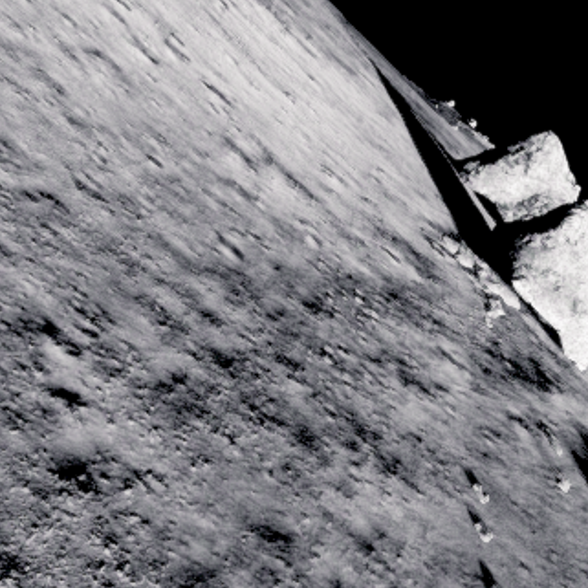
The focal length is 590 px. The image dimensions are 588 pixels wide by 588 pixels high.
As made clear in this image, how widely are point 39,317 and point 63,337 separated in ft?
1.55

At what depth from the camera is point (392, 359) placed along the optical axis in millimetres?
16767

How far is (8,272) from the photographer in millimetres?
8778

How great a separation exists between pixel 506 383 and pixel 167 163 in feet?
46.3

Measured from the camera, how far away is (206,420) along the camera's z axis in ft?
33.7

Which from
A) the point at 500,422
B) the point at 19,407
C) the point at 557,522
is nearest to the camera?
the point at 19,407

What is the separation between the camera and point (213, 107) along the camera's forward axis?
17.8m

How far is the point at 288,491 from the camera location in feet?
35.4

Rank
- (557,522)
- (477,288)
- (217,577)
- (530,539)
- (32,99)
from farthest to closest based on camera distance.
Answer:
(477,288) > (557,522) > (530,539) > (32,99) > (217,577)

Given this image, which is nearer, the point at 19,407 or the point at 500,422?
the point at 19,407

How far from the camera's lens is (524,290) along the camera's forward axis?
26.1 meters

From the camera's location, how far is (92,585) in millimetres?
7188

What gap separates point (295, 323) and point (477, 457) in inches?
254

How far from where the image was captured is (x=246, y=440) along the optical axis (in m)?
10.8

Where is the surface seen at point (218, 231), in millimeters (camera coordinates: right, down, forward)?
(-1851, -1582, 14188)

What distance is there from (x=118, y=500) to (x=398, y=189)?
20786mm

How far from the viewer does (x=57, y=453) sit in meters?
7.78

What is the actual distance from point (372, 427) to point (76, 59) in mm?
11292

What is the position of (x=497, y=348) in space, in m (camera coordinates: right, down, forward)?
(7.50, 1.87, 22.86)

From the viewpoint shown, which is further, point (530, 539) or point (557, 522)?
point (557, 522)

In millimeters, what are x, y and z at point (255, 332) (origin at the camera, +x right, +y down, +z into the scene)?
(-857, 762, 12908)

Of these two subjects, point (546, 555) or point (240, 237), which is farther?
point (546, 555)

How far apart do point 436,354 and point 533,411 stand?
4979mm
